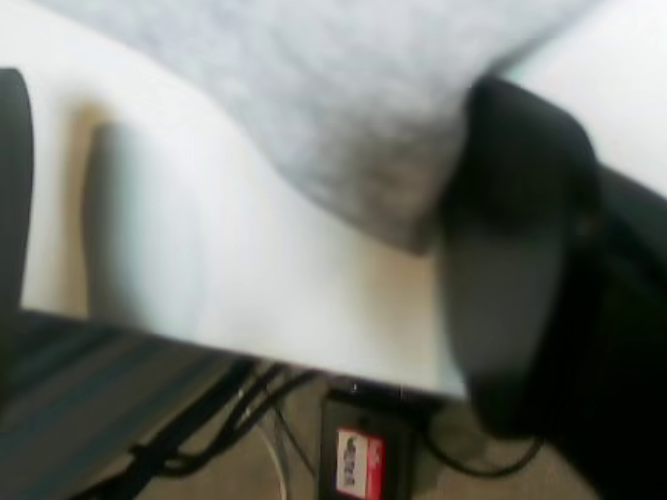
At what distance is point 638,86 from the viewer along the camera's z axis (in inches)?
4.38

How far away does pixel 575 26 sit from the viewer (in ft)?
0.364

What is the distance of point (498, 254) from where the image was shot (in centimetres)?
9.2

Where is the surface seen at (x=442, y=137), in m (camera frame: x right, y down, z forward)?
(0.014, -0.016, 0.118)

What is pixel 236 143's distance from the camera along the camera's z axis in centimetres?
13.0

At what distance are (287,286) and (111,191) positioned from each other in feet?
0.113

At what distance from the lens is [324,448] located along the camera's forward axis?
0.965 meters

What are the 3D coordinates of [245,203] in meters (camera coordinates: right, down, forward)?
(-0.014, -0.007, 0.133)

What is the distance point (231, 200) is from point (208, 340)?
25 millimetres

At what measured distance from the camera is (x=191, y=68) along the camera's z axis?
0.416 feet

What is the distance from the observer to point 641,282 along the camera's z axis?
7.7 cm

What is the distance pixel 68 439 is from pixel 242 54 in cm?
27.9

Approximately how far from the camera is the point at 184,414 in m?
0.458

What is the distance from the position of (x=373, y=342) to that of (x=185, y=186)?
0.126 ft

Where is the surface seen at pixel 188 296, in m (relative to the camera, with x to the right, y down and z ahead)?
(-0.025, 0.008, 0.140)

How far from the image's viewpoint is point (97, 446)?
0.378 m
